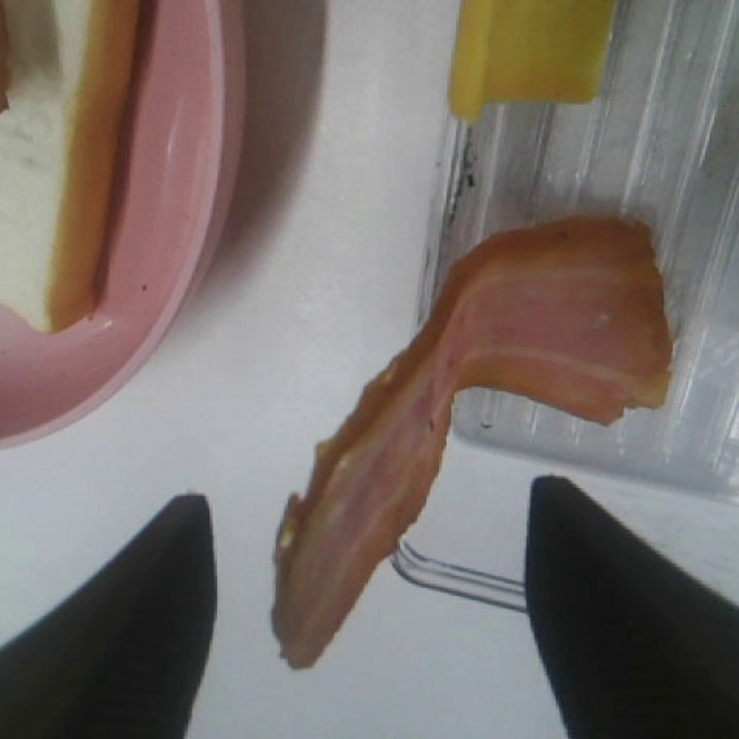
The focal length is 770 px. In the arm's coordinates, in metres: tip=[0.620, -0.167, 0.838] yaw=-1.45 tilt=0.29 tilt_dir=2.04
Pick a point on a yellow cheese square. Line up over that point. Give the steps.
Yellow cheese square: at (528, 46)
Spot straight below the gripper: (365, 518)
Gap right in the image: about 0.014 m
Gap up in the image: about 0.068 m
Image right, in the arm's axes = (cos(yaw), sin(yaw)) = (cos(-1.45), sin(-1.45)) = (0.121, -0.993)
Image up, in the arm's axes = (-sin(yaw), cos(yaw)) = (0.993, 0.121)
Move = gap right * image right + gap up * image up = 0.014 * (0.121, -0.993) + 0.068 * (0.993, 0.121) = (0.069, -0.006) m
Target = tip + move = (0.620, -0.167) + (0.069, -0.006) = (0.689, -0.173) m
Length of the move = sqrt(0.069^2 + (-0.006)^2) = 0.069 m
Lined up already (within 0.02 m)? 0.069 >= 0.02, so no
